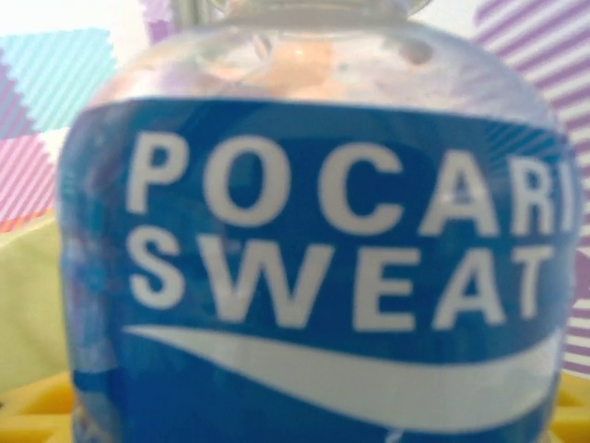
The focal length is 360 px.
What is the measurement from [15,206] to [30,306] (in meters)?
0.247

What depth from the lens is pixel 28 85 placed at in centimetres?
32.9

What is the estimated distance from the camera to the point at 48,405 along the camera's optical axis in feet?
0.224

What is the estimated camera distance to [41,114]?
348 millimetres

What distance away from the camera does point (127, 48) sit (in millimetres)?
354

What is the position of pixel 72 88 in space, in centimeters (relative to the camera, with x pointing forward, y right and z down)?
(34.8, -21.2, -13.1)

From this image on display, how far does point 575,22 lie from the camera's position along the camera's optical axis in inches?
4.70

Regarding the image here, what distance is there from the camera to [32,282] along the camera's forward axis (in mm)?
196

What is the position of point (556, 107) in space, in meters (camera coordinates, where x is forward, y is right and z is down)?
(0.132, 0.098, -0.042)

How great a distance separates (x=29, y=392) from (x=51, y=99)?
14.32 inches

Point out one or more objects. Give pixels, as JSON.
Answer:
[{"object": "blue-labelled Pocari Sweat bottle", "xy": [314, 268]}]

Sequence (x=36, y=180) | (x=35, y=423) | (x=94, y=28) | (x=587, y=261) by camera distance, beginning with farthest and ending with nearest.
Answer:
(x=36, y=180) → (x=94, y=28) → (x=587, y=261) → (x=35, y=423)

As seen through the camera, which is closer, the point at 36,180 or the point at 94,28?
the point at 94,28

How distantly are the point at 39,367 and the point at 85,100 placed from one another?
26.5cm

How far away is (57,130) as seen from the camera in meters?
0.363

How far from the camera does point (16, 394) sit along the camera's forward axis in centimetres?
6.6

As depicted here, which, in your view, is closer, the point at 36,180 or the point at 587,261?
the point at 587,261

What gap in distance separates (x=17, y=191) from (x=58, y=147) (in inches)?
2.54
